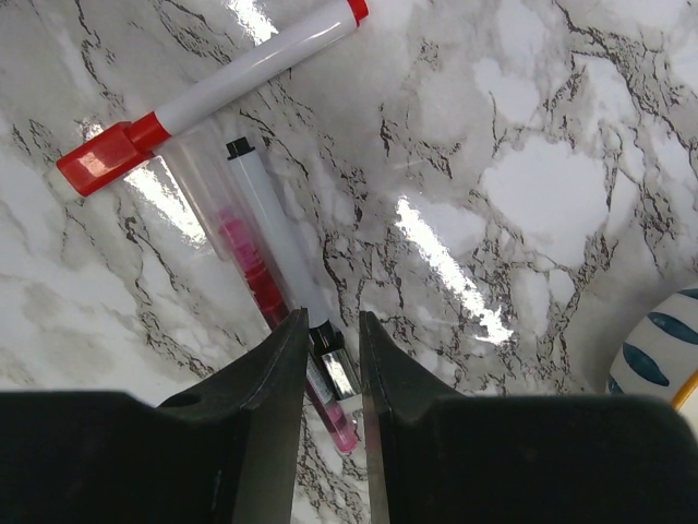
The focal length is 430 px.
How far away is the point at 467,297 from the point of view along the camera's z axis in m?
0.17

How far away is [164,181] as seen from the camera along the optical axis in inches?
5.67

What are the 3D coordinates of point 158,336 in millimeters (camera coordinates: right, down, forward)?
(-75, 27, 165)

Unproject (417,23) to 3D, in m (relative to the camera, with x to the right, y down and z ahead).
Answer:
(0.021, -0.078, 0.135)

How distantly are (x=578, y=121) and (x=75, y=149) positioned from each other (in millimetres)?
173

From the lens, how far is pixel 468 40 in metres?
0.14

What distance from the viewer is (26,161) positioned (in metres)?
0.14

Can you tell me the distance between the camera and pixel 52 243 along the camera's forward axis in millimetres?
148

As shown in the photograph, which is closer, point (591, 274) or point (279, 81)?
point (279, 81)

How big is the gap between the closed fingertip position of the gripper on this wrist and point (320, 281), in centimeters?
2.0

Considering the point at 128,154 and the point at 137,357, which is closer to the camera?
the point at 128,154

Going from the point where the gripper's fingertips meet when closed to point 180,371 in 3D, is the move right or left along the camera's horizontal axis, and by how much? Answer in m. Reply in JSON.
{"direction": "left", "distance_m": 0.063}

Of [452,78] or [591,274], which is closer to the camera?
[452,78]

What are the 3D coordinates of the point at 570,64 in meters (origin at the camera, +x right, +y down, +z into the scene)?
(0.075, -0.069, 0.145)

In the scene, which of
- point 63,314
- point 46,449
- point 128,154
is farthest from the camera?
point 63,314

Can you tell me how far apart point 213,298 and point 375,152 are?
81 millimetres

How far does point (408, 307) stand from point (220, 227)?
0.08 meters

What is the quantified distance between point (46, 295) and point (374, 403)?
141 mm

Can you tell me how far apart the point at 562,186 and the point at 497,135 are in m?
0.03

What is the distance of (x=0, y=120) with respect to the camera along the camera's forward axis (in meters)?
0.13

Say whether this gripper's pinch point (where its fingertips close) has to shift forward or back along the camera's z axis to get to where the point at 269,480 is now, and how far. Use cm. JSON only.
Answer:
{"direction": "back", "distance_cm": 6.7}

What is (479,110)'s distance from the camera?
0.483 feet

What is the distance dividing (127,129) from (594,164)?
0.16 m

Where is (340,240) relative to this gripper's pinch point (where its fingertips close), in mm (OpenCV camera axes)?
(2, -29, 9)

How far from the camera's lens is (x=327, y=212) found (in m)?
0.15

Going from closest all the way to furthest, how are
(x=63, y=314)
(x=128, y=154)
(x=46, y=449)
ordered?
(x=46, y=449)
(x=128, y=154)
(x=63, y=314)

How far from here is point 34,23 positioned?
0.409 ft
